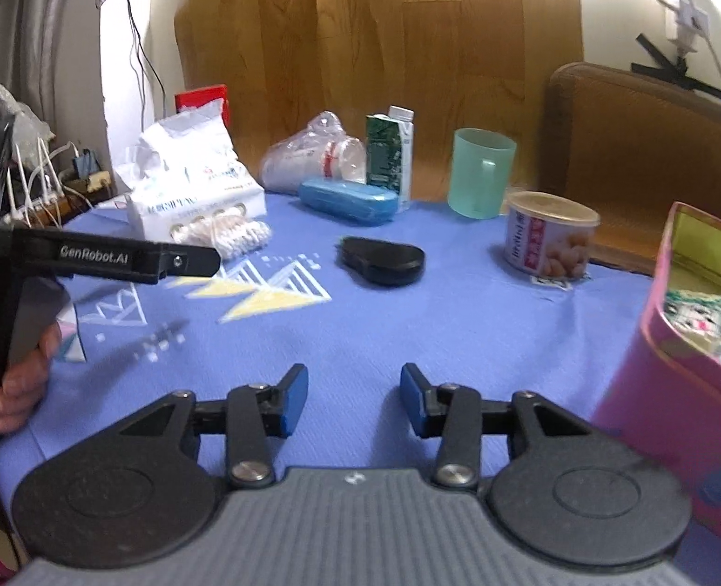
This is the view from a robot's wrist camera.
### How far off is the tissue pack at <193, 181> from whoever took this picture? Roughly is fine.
It's about 34 centimetres away.

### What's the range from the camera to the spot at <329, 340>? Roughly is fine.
I'd say 20 centimetres.

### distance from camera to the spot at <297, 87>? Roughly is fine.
The spot at <297, 87> sits about 53 centimetres away.

